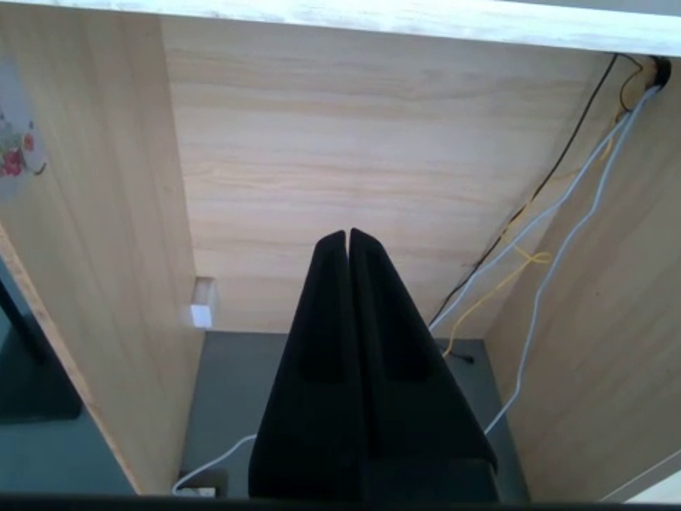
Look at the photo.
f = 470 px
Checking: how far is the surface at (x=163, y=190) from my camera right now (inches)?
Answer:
27.5 in
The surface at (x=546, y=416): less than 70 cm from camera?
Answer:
no
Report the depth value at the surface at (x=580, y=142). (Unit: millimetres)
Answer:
826 mm
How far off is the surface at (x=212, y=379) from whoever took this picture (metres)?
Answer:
1.037 m
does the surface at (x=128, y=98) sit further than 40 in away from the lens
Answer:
no
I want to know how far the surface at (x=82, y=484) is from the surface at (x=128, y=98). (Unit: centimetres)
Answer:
72.4 cm
